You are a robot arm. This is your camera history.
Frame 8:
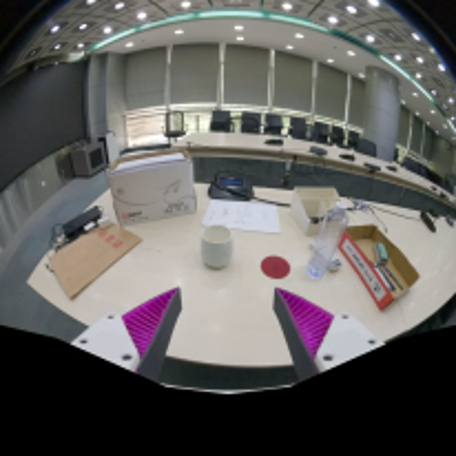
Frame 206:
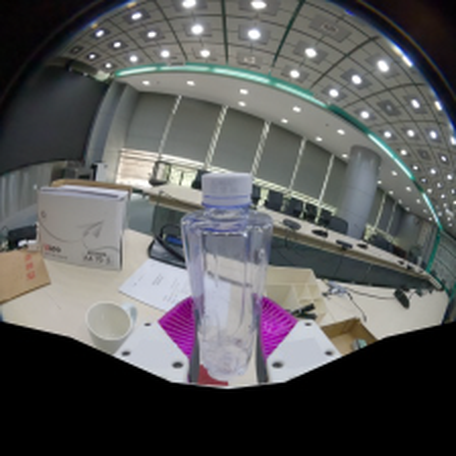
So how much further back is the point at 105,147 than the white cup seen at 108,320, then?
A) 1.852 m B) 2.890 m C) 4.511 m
B
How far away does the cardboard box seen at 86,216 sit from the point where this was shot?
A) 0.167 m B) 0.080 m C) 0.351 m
C
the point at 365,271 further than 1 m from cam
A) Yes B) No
A
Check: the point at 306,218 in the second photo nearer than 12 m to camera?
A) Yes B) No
A
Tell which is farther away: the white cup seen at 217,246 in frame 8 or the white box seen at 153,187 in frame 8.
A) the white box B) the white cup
A
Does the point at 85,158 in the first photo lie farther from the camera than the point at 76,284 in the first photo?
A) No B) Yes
B
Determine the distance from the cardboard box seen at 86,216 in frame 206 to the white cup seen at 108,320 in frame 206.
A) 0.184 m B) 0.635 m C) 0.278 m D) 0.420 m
C
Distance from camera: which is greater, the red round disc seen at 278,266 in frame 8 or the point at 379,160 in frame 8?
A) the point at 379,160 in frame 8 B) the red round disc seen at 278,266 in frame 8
A
